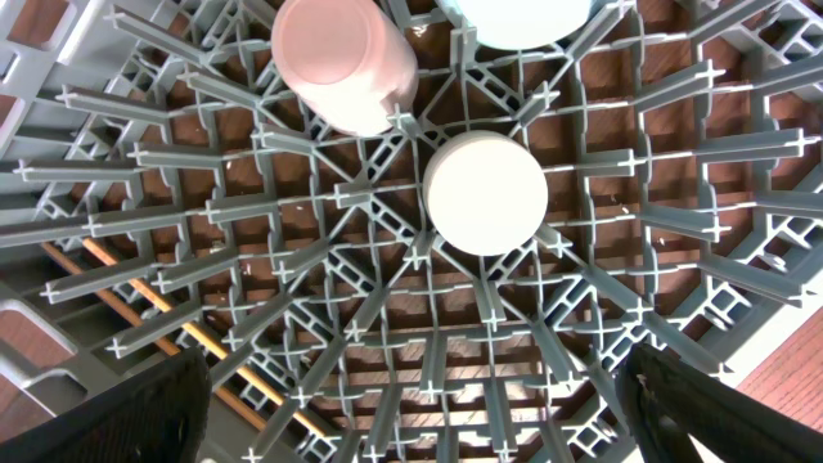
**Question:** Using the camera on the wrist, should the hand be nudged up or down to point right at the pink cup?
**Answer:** Up

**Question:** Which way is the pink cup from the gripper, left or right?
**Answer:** Left

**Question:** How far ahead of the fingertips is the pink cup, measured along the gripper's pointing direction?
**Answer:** 13.8 centimetres

